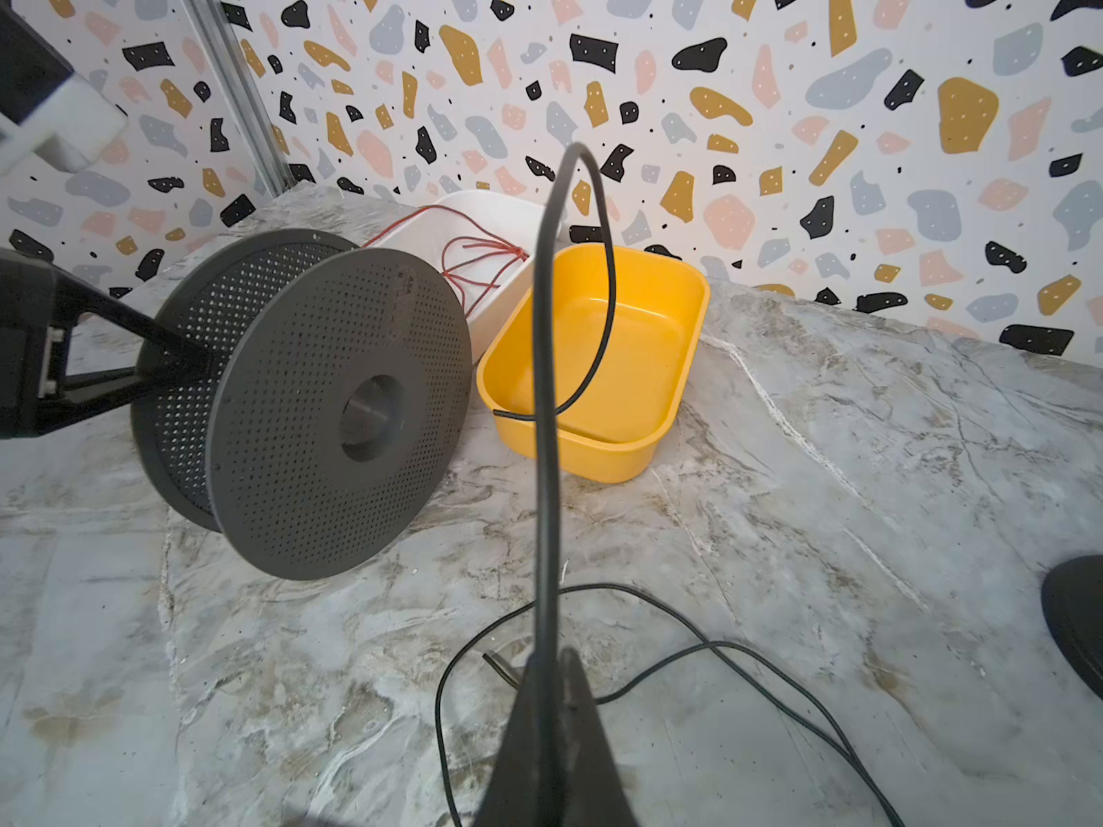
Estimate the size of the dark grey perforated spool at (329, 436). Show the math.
Physical size ~ 19.0 cm
Edges: (283, 577), (392, 250)
Size in the image = sqrt((392 - 283)**2 + (577 - 250)**2) = 345 px
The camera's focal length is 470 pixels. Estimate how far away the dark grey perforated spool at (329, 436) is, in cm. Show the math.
Depth = focal length * physical size / size in the image = 470 * 19.0 / 345 = 25.9 cm
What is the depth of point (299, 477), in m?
0.260
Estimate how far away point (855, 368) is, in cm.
46.8
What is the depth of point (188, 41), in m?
0.610
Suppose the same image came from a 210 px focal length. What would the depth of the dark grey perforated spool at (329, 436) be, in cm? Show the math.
Depth = focal length * physical size / size in the image = 210 * 19.0 / 345 = 11.6 cm
